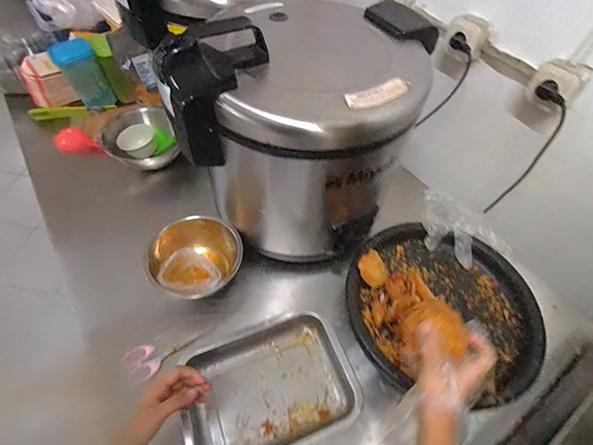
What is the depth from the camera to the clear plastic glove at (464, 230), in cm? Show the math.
Edges: (423, 200), (511, 256)
Actual size across the line of sight ≈ 21.4 cm
Size in pixels = sqrt((511 - 423)^2 + (256 - 200)^2) = 104 px
Focal length ≈ 330 px
Depth = focal length * actual size / size in pixels = 330 * 21.4 / 104 = 67.9 cm
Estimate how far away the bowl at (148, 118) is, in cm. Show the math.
Edges: (99, 143), (176, 144)
Actual size across the line of sight ≈ 18.9 cm
Size in pixels = sqrt((176 - 99)^2 + (144 - 143)^2) = 77 px
Depth = focal length * actual size / size in pixels = 330 * 18.9 / 77 = 81.0 cm
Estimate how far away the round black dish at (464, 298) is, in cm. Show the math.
Edges: (348, 314), (542, 315)
Actual size across the line of sight ≈ 34.7 cm
Size in pixels = sqrt((542 - 348)^2 + (315 - 314)^2) = 194 px
Depth = focal length * actual size / size in pixels = 330 * 34.7 / 194 = 59.0 cm
